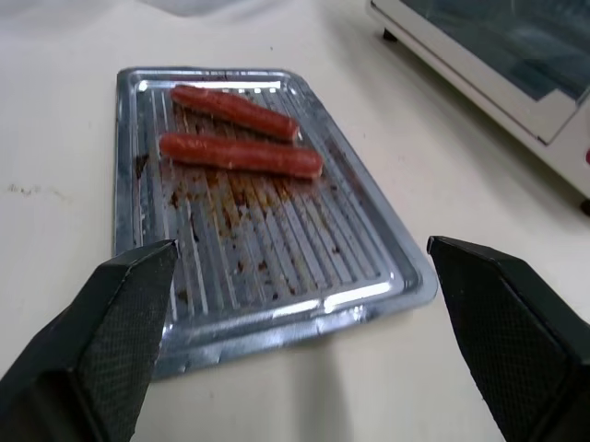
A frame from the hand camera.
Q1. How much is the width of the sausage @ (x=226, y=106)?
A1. about 17 mm

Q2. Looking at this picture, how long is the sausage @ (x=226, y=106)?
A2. about 92 mm

